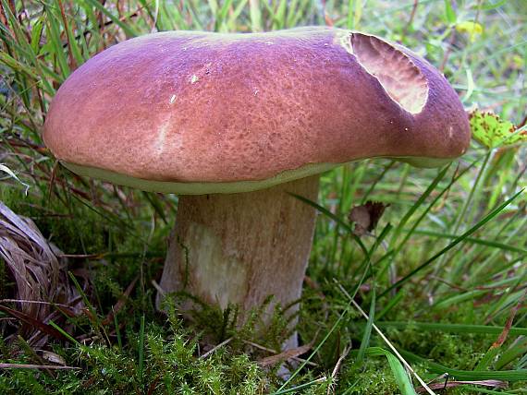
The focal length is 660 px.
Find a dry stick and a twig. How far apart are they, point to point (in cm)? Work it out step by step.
Dry stick: at (275, 352), depth: about 29.2 cm
Twig: at (216, 348), depth: about 27.4 cm
Gap across the image: about 2.5 cm
Depth gap = 29.2 - 27.4 = 1.8 cm
Distance = sqrt(gap across the image^2 + depth gap^2) = sqrt(2.5^2 + 1.8^2) = 3.1 cm
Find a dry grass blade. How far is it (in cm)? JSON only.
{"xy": [284, 355], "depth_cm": 29.0}
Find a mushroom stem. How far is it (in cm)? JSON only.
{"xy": [243, 245], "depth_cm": 28.9}
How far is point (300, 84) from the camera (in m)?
0.235
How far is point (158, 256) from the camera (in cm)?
35.0
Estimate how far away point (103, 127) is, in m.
0.231
